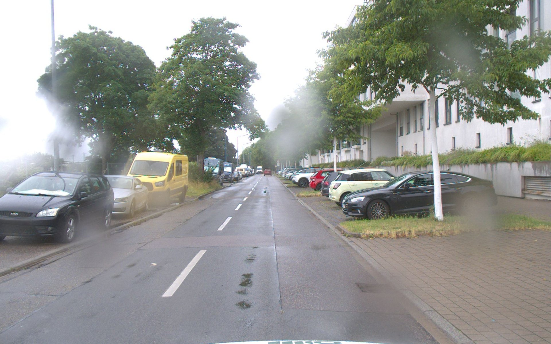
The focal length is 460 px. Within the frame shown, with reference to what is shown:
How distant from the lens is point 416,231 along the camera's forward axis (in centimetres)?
1075

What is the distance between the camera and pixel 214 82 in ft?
135

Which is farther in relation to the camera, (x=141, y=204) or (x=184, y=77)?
(x=184, y=77)

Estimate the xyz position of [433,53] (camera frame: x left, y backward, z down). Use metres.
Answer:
(-3.86, -11.64, -2.78)

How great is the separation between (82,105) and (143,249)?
41.4 meters

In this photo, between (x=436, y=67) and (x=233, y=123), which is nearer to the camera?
(x=436, y=67)

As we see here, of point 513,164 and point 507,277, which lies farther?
point 513,164

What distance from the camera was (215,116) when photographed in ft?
119

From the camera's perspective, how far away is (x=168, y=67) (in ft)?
118

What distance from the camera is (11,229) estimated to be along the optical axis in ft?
31.8

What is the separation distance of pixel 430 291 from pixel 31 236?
8110 mm

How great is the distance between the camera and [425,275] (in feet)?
22.7

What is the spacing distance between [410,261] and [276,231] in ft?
15.6

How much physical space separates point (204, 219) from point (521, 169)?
12.8 metres

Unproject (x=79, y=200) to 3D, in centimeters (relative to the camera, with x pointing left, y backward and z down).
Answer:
(477, -1100, 71)

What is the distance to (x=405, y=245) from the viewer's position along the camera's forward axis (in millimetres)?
9481

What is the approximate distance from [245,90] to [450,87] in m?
29.6

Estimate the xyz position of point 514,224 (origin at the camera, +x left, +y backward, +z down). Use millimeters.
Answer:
(-5608, -11088, 1260)

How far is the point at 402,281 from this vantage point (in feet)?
22.2

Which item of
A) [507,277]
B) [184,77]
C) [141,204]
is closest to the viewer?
[507,277]

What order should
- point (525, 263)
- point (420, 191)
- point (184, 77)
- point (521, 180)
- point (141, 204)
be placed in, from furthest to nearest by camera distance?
point (184, 77) → point (521, 180) → point (141, 204) → point (420, 191) → point (525, 263)

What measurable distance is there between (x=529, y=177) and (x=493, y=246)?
11.4 metres

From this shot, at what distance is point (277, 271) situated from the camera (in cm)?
716
